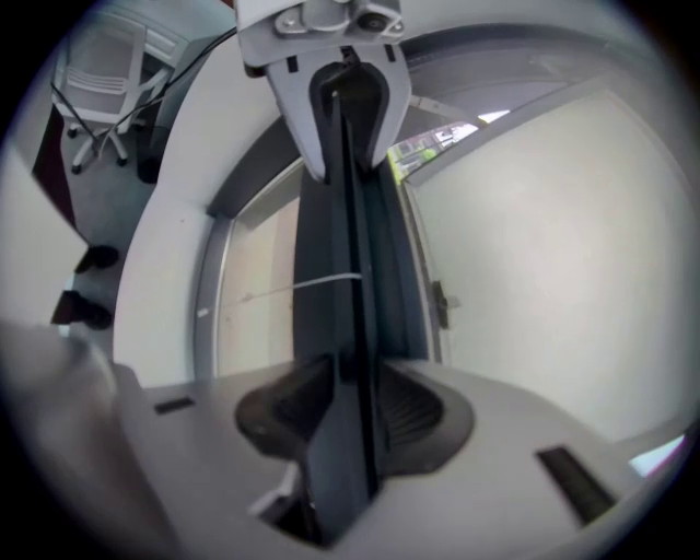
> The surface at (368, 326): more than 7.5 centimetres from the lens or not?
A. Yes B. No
A
